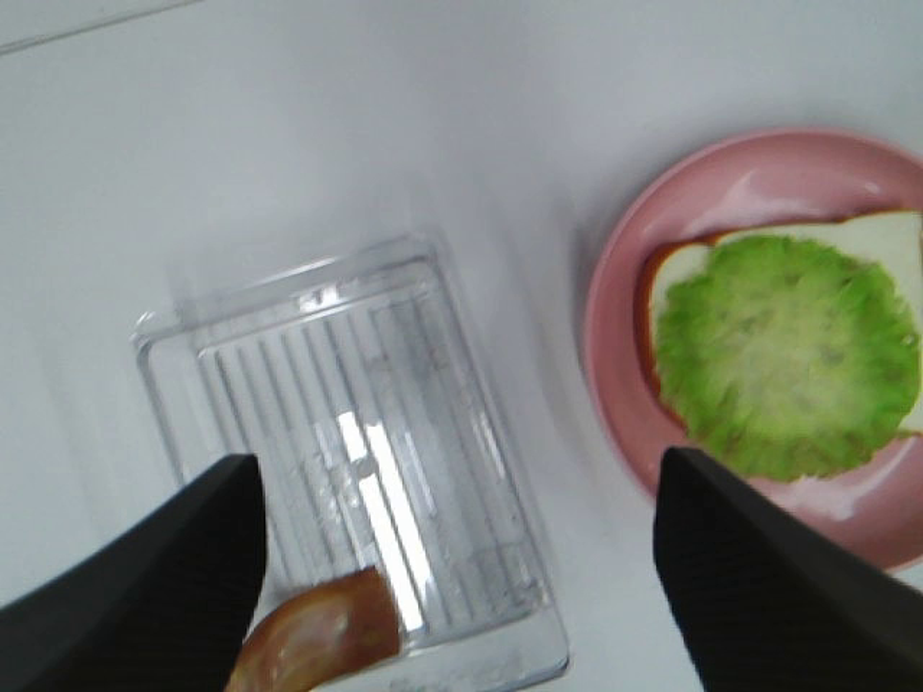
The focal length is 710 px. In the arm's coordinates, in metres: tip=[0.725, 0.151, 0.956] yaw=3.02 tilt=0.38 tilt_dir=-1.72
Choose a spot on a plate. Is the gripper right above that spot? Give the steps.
Plate: pixel (767, 176)
Where the gripper would land: (444, 387)
Offset right in the image ≈ 0.155 m
Offset up in the image ≈ 0.106 m
Image right, in the arm's axes = (cos(yaw), sin(yaw)) = (cos(3.02), sin(3.02)) = (-0.993, 0.121)
Image up, in the arm's axes = (-sin(yaw), cos(yaw)) = (-0.121, -0.993)
Move = offset right × image right + offset up × image up = 0.155 × (-0.993, 0.121) + 0.106 × (-0.121, -0.993) = (-0.167, -0.087) m
Target = tip + move = (0.725, 0.151) + (-0.167, -0.087) = (0.558, 0.064) m
Distance to move = √((-0.167)² + (-0.087)²) = 0.188 m
Lined up (within 0.02 m)? 0.188 ≥ 0.02, so no
